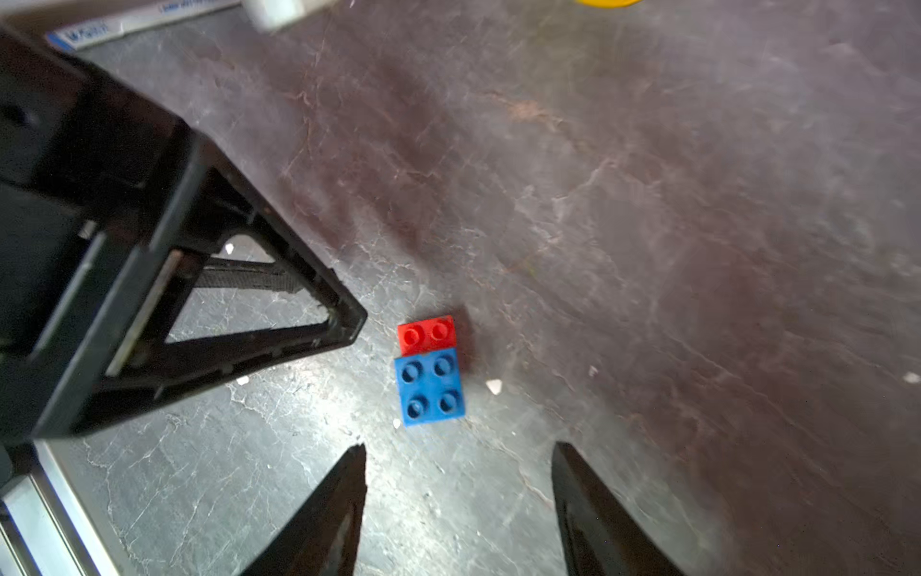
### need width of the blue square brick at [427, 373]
approximately 0.031m

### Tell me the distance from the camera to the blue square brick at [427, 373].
approximately 0.161m

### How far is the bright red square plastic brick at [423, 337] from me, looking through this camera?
approximately 0.181m

